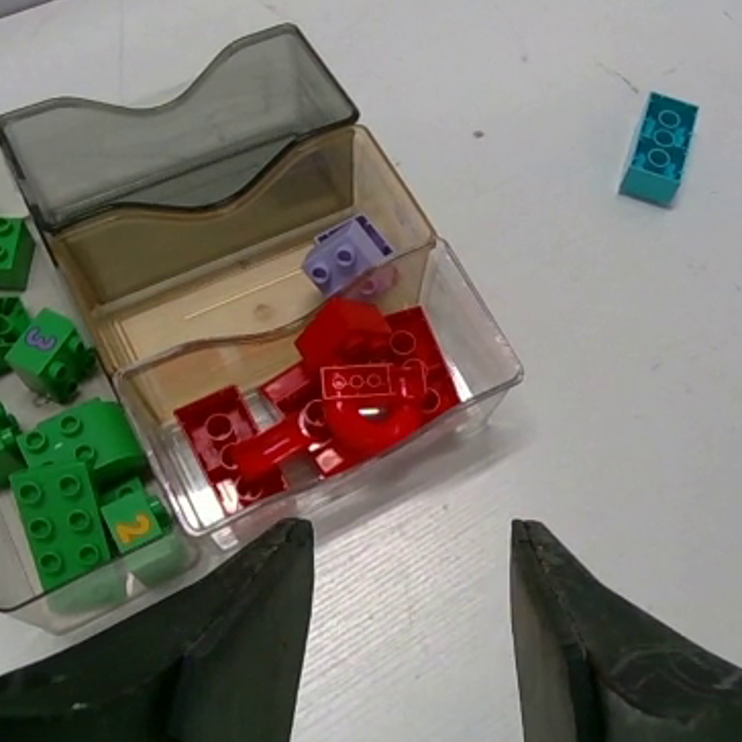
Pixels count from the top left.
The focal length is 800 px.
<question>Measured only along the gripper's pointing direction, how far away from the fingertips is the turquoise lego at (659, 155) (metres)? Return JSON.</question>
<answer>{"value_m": 0.351}</answer>
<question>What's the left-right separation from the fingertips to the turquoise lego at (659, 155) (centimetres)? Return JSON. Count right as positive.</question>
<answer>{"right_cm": 13.4}</answer>
